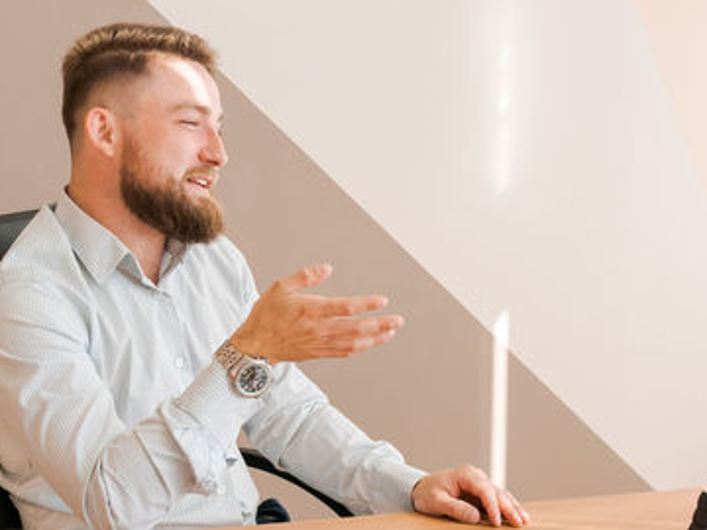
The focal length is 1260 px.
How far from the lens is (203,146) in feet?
7.12

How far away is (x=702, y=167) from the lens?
10.5 feet

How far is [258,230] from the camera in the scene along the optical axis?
2964mm

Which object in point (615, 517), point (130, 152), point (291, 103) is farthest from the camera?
point (291, 103)

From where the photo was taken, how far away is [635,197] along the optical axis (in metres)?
3.20

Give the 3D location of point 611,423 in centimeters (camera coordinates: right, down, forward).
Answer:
(68, 42, 327)

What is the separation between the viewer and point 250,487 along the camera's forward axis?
230 centimetres

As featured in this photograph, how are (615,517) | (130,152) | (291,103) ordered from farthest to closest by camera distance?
(291,103)
(130,152)
(615,517)

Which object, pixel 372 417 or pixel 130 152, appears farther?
pixel 372 417

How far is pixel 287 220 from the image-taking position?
2.98 metres

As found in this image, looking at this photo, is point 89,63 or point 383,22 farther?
point 383,22

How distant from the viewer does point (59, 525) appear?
6.55ft

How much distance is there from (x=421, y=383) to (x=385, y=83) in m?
0.74

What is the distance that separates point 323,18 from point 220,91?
12.0 inches

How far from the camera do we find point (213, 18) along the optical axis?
2914mm

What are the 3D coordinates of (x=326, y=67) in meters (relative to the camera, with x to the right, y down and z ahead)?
(-0.06, -0.47, 3.00)

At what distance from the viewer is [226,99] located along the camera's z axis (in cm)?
292

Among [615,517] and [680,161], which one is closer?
[615,517]

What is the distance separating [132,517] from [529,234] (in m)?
1.63

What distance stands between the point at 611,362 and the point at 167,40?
157 centimetres

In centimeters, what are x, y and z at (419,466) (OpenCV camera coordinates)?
(16, 50, 313)

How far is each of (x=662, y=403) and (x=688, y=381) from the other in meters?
0.09

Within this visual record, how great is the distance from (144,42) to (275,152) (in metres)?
0.79
